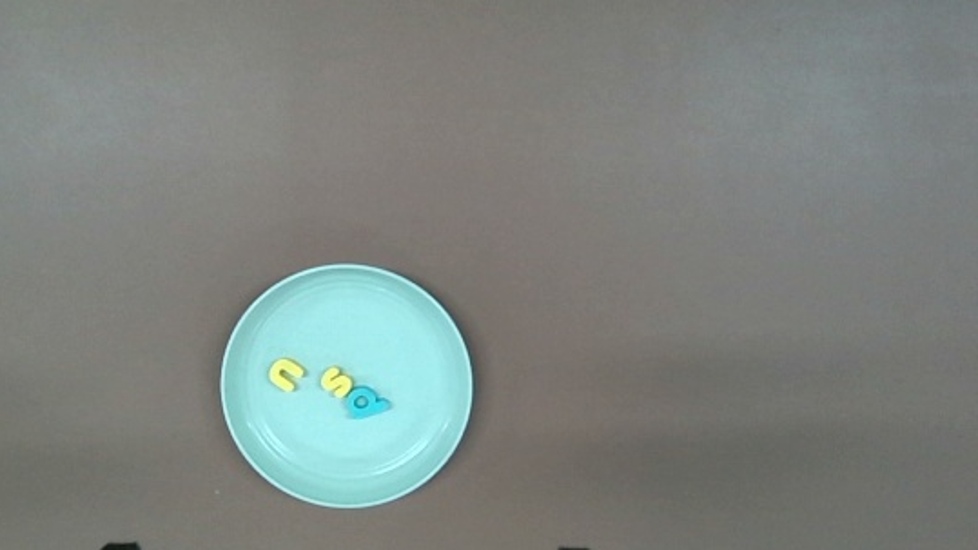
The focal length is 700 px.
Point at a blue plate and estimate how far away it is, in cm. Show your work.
Position in the image: (363, 449)
Edge pixels: (222, 386), (472, 386)
Apparent span = 472 - 222 = 250 px
Physical span: about 19.9 cm
Depth = focal length * physical span / apparent span = 700 * 19.9 / 250 = 55.7 cm
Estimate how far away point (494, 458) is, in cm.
58.8
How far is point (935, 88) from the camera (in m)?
0.540
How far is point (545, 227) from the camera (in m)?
0.559
